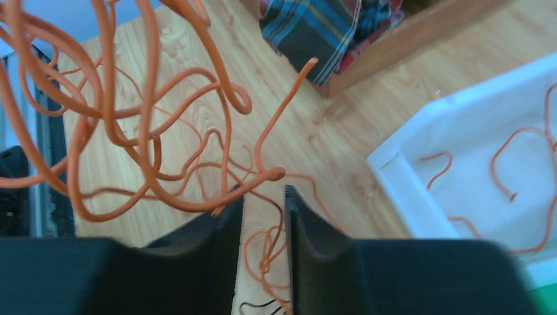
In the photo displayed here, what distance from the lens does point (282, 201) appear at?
0.868 feet

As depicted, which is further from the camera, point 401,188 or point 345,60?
point 345,60

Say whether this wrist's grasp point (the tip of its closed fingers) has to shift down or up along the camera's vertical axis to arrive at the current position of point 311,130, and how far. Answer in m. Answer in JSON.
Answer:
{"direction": "up", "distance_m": 0.046}

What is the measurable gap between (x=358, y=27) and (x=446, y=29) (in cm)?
11.6

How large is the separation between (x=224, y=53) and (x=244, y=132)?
0.13 m

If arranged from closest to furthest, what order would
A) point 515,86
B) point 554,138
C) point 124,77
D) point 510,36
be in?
point 515,86
point 554,138
point 510,36
point 124,77

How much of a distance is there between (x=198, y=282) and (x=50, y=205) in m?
0.36

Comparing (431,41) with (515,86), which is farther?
(431,41)

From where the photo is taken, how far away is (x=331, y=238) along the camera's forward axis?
79 millimetres

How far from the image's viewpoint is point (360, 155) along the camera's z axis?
272 mm

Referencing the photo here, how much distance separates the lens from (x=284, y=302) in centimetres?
22.6

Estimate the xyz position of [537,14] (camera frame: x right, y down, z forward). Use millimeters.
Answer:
(292, -158, 313)

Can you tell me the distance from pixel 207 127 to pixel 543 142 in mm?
320

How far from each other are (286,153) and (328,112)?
6.5 cm

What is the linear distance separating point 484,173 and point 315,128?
0.509 ft

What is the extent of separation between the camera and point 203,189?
0.28 m

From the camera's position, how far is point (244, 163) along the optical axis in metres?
0.29

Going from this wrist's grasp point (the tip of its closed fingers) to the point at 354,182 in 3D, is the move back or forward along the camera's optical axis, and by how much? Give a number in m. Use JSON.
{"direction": "forward", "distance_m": 0.112}

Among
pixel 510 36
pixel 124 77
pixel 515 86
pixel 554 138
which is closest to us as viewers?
pixel 515 86

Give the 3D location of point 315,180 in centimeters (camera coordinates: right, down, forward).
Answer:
(3.8, 2.4, 26.8)

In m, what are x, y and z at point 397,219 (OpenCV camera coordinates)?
(0.104, 0.054, 0.240)

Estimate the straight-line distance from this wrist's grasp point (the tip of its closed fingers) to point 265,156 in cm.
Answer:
14.2

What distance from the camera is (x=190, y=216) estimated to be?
0.27 meters

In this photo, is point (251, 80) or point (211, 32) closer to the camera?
point (251, 80)

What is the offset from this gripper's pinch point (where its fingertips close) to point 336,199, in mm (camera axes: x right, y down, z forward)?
(61, 20, 108)

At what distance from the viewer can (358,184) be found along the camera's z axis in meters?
0.26

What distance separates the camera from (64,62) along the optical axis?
0.42 m
